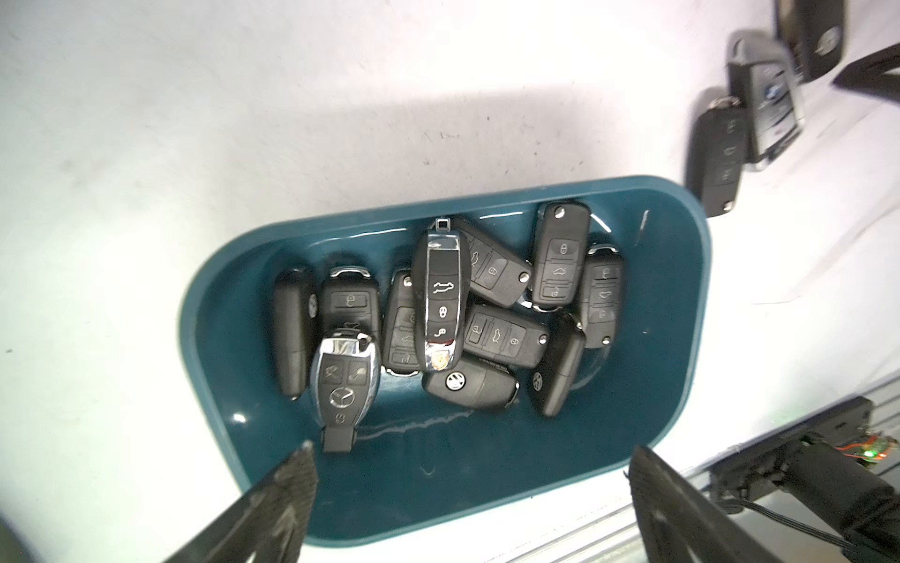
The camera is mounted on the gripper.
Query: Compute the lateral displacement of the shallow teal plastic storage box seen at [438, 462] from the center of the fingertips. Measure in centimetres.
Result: Left 1.3 cm
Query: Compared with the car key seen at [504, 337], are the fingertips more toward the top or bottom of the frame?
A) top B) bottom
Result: B
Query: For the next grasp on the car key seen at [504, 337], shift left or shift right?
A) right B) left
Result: A
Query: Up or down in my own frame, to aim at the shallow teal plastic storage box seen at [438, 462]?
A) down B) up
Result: A
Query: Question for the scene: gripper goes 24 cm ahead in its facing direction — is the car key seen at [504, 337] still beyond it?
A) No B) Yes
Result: A
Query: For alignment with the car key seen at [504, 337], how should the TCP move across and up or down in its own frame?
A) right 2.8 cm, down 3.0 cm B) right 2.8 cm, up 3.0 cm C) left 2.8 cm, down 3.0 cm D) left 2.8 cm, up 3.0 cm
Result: A
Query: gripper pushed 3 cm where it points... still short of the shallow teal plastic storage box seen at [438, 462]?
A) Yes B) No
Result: A
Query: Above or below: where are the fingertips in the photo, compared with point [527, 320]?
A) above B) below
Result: B
